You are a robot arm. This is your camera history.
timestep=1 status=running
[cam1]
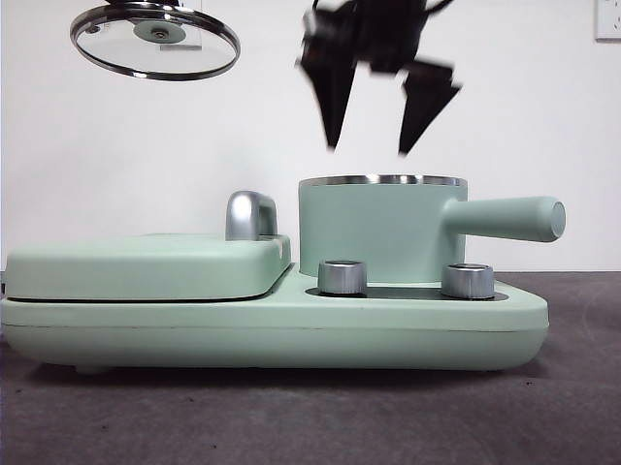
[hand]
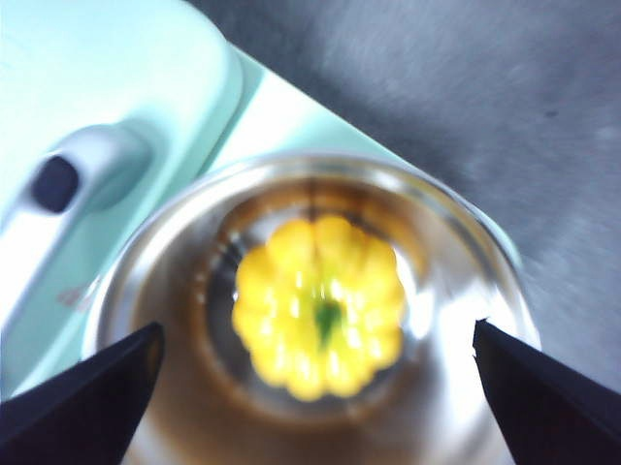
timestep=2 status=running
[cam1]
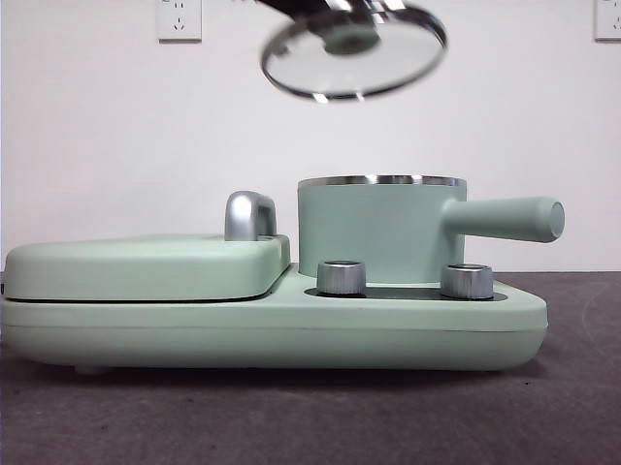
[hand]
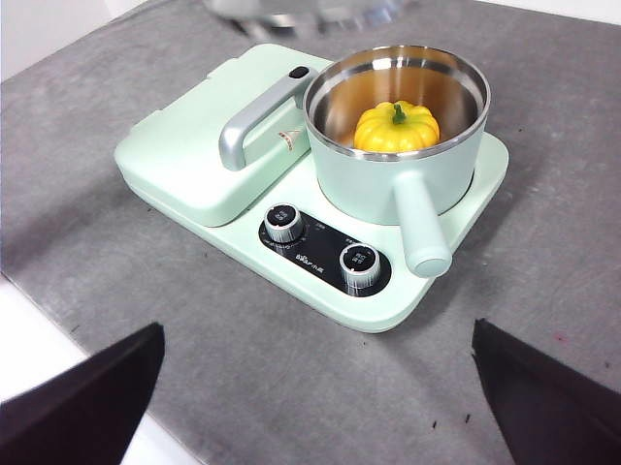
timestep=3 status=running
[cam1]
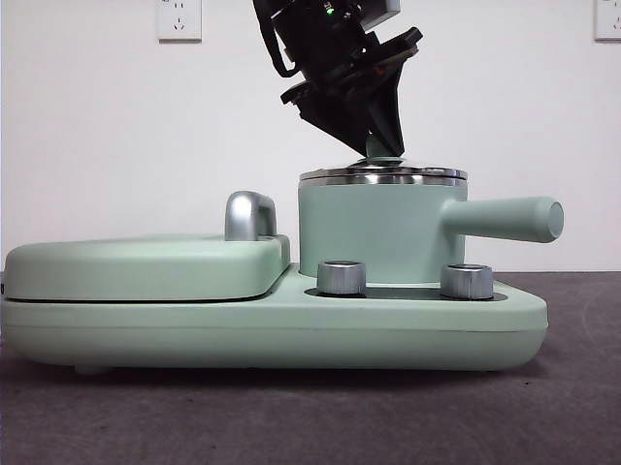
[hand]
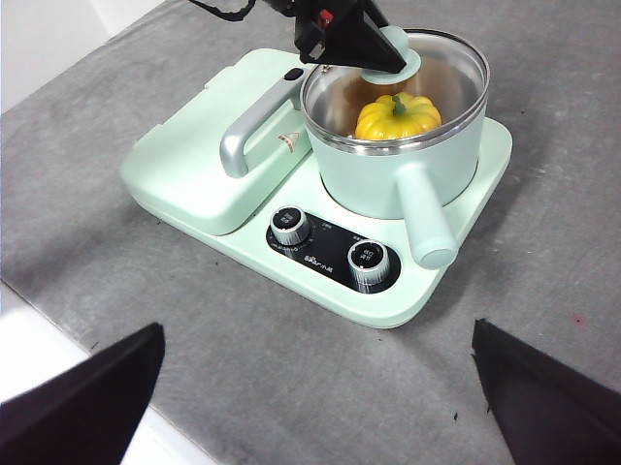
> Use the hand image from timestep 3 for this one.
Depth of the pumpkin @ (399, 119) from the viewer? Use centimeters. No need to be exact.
40 centimetres
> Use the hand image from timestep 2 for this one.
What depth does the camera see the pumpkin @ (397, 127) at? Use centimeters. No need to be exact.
40 centimetres
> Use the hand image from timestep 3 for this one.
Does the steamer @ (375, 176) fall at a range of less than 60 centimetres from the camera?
yes
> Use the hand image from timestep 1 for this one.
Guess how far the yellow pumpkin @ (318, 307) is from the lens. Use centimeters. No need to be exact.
18 centimetres
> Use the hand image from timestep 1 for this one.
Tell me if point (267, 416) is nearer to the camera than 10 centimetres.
no
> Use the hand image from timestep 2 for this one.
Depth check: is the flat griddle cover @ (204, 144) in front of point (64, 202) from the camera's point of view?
yes
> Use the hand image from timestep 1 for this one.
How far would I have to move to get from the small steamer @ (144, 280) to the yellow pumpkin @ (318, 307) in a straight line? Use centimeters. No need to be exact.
7 centimetres
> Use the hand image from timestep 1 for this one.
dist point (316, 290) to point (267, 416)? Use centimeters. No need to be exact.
7 centimetres
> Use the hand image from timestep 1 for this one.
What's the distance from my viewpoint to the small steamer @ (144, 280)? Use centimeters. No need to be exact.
16 centimetres
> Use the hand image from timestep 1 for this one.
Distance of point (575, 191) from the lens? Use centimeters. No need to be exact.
29 centimetres
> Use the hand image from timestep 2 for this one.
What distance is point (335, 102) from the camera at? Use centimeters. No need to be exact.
41 centimetres
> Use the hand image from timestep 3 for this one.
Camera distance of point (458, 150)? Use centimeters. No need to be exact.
35 centimetres
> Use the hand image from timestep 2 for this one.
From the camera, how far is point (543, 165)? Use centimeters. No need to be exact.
49 centimetres
